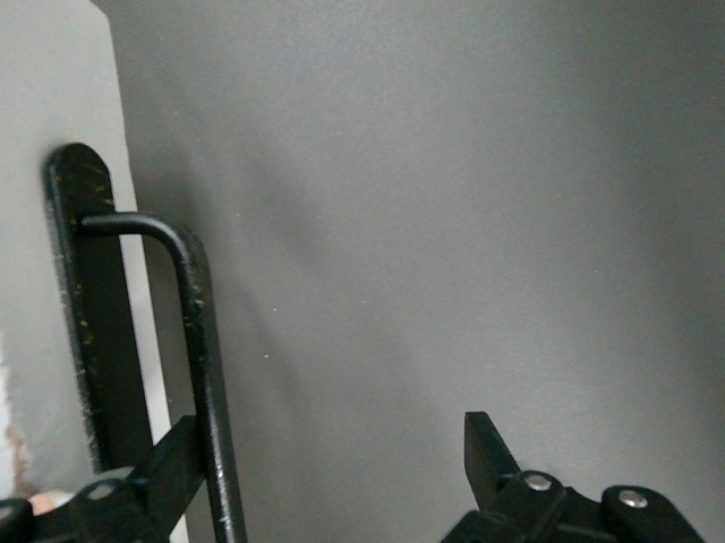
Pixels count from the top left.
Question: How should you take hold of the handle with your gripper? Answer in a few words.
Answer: Close the jaws around the bar

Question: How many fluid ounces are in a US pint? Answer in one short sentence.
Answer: A US pint contains 16 US fluid ounces.

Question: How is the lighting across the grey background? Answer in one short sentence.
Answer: The lighting is soft and uneven, with the grey background getting darker toward the right.

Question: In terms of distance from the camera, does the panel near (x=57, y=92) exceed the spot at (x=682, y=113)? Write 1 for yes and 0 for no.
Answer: 0

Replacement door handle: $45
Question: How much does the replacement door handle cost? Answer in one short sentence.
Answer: The replacement door handle costs $45.

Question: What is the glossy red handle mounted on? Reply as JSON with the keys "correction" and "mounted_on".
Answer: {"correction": "the handle is black, not red", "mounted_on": "a pale, whitish surface"}

